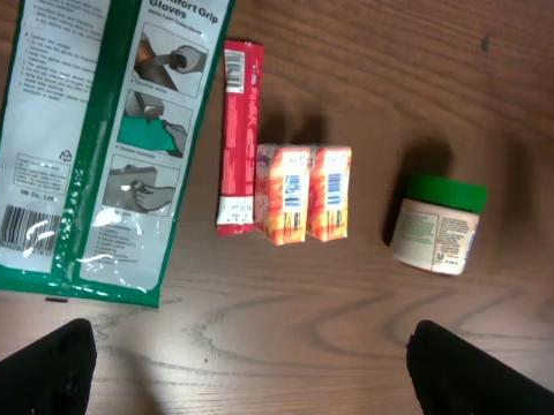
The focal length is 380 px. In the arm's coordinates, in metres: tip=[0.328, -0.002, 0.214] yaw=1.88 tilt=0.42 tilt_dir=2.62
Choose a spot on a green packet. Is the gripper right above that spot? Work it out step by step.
Green packet: pixel (113, 63)
Spot straight below the gripper: (162, 205)
Gap right in the picture ≈ -0.031 m
Gap up in the picture ≈ 0.102 m
Picture right, in the arm's axes = (cos(yaw), sin(yaw)) = (cos(1.88), sin(1.88)) = (-0.304, 0.953)
Picture up, in the arm's axes = (-sin(yaw), cos(yaw)) = (-0.953, -0.304)
Move = gap right × picture right + gap up × picture up = -0.031 × (-0.304, 0.953) + 0.102 × (-0.953, -0.304) = (-0.088, -0.061) m
Goal = tip + move = (0.328, -0.002) + (-0.088, -0.061) = (0.240, -0.063) m
Distance to move = √((-0.088)² + (-0.061)²) = 0.107 m
Lined up (within 0.02 m)? 0.107 ≥ 0.02, so no
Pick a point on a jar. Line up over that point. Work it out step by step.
Jar: pixel (442, 208)
Spot straight below the gripper: (162, 205)
Gap right in the picture ≈ 0.232 m
Gap up in the picture ≈ -0.005 m
Picture right, in the arm's axes = (cos(yaw), sin(yaw)) = (cos(1.88), sin(1.88)) = (-0.304, 0.953)
Picture up, in the arm's axes = (-sin(yaw), cos(yaw)) = (-0.953, -0.304)
Move = gap right × picture right + gap up × picture up = 0.232 × (-0.304, 0.953) + (-0.005) × (-0.953, -0.304) = (-0.066, 0.223) m
Goal = tip + move = (0.328, -0.002) + (-0.066, 0.223) = (0.262, 0.221) m
Distance to move = √((-0.066)² + 0.223²) = 0.233 m
Lined up already (within 0.02 m)? 0.233 ≥ 0.02, so no
